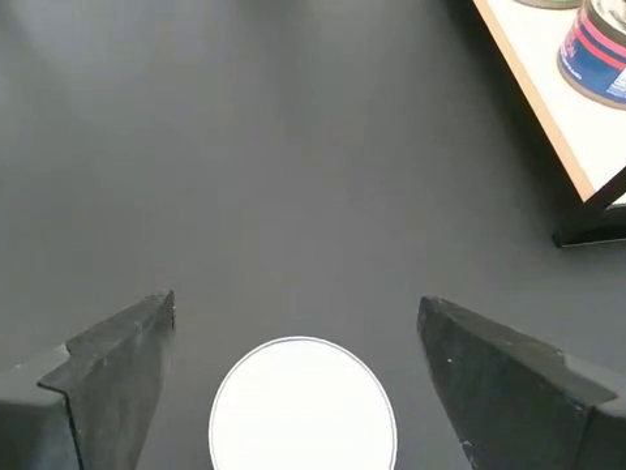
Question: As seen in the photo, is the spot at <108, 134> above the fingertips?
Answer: Yes.

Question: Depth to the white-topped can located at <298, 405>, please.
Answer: 19.7 cm.

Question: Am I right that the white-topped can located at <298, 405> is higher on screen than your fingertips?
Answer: No.

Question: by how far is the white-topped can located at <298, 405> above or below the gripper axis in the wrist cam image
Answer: 8.7 cm down.

